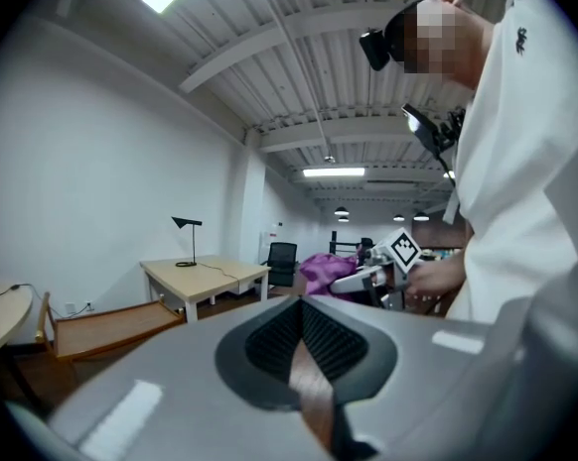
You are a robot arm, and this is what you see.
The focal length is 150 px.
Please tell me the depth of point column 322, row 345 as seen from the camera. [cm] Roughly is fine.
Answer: It's about 8 cm away.
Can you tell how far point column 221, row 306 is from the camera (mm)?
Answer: I'd say 1832 mm.
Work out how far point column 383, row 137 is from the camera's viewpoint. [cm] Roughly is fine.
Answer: The depth is 173 cm.
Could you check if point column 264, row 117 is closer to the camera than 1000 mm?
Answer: nope
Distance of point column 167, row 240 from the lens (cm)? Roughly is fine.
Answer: 134 cm or so.
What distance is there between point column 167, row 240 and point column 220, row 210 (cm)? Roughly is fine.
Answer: About 87 cm apart.
